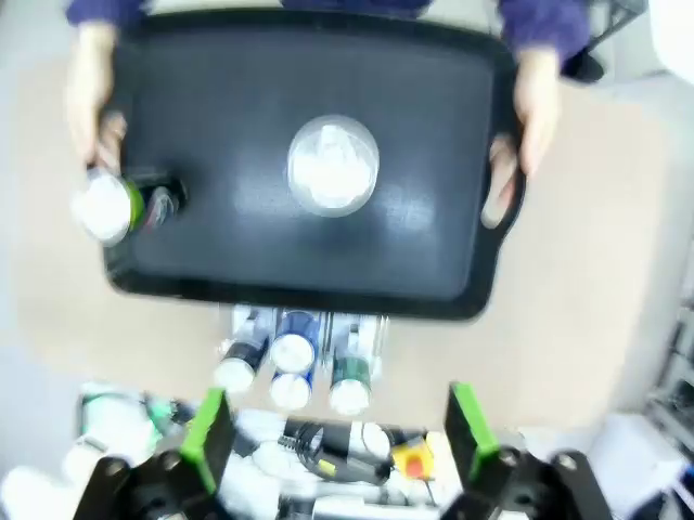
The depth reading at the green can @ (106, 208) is 24.7 centimetres.
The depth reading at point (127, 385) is 62.6 centimetres.
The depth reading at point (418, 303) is 43.3 centimetres.
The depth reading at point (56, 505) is 46.1 centimetres.
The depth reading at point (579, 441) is 172.9 centimetres.
